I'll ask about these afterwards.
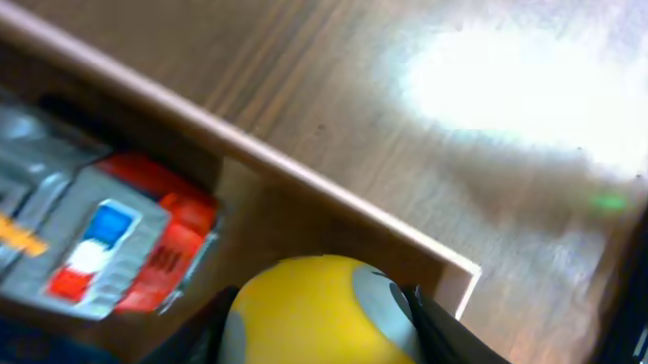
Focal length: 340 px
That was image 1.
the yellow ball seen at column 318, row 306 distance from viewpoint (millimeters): 72
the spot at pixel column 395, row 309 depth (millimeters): 77
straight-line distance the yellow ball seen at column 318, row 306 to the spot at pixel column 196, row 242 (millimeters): 72
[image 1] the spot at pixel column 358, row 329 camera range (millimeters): 69
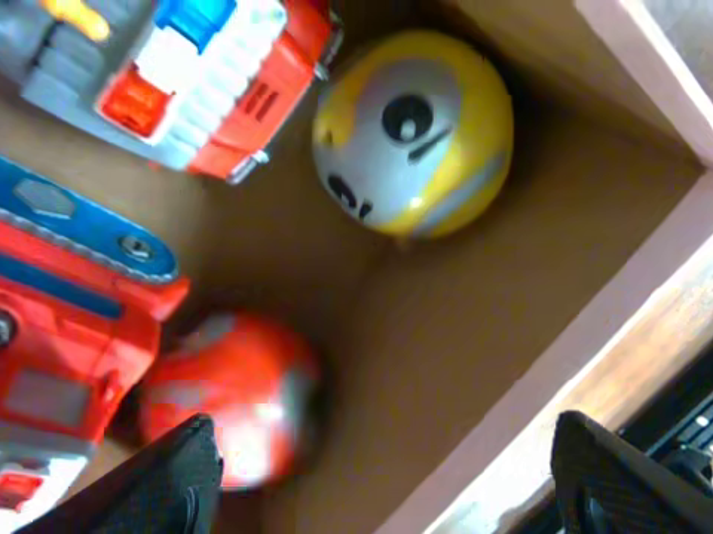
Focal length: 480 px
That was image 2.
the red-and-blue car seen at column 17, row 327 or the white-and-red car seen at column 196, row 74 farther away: red-and-blue car
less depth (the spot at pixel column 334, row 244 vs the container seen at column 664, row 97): container seen at column 664, row 97
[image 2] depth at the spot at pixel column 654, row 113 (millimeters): 89
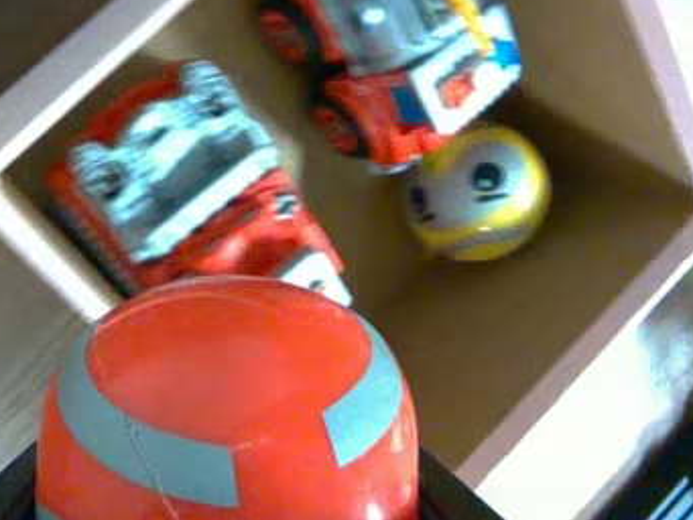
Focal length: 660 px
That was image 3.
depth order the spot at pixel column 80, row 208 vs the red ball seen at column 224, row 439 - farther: spot at pixel column 80, row 208
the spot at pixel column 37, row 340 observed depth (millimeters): 245
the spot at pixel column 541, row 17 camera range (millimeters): 252
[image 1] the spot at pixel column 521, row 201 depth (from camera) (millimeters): 238
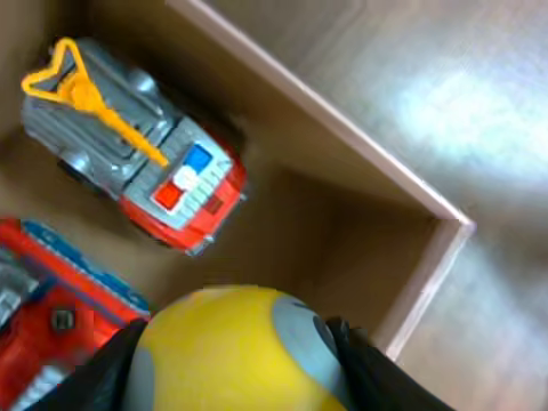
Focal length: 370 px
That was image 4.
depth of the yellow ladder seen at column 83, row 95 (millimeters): 125
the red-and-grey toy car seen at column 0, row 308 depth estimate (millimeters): 134
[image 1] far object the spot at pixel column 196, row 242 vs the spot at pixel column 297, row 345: spot at pixel column 196, row 242
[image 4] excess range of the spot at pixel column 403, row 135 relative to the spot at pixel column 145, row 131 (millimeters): 123
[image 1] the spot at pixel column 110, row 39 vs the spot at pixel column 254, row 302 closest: spot at pixel column 254, row 302
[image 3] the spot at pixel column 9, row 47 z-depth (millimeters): 213
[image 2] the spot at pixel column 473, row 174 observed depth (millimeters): 128
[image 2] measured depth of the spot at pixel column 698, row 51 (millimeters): 185
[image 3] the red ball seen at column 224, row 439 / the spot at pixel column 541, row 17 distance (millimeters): 228
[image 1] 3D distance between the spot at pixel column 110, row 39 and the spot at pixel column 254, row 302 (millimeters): 153
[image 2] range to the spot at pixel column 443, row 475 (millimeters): 127
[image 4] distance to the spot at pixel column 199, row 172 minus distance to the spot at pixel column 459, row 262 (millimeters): -131
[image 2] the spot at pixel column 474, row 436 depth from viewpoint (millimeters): 123
